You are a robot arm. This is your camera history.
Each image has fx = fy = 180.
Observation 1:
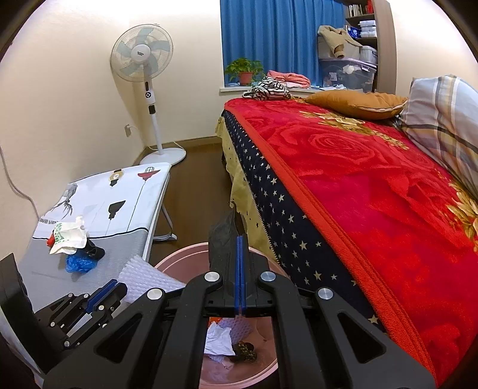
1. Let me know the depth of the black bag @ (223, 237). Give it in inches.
Roughly 4.6 inches
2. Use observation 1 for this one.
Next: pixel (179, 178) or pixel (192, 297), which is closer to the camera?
Pixel (192, 297)
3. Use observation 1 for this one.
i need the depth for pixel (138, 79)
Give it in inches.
Roughly 37.6 inches
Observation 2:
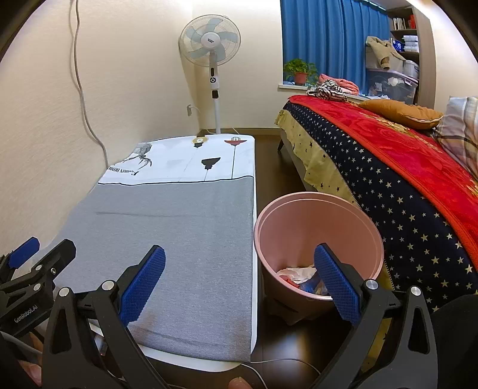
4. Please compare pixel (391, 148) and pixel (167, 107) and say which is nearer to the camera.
Pixel (391, 148)
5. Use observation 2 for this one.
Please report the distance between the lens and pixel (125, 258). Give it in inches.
Roughly 10.1 inches
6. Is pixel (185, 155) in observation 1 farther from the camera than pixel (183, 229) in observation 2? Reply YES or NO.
YES
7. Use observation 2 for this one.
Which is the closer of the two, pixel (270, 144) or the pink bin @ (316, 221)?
The pink bin @ (316, 221)
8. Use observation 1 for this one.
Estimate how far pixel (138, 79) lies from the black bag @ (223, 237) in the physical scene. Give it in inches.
Roughly 54.4 inches
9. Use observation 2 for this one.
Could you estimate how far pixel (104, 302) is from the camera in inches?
Roughly 1.9 inches
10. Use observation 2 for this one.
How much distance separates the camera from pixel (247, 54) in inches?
Roughly 47.9 inches
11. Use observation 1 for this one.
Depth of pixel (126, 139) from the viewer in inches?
Roughly 44.8 inches
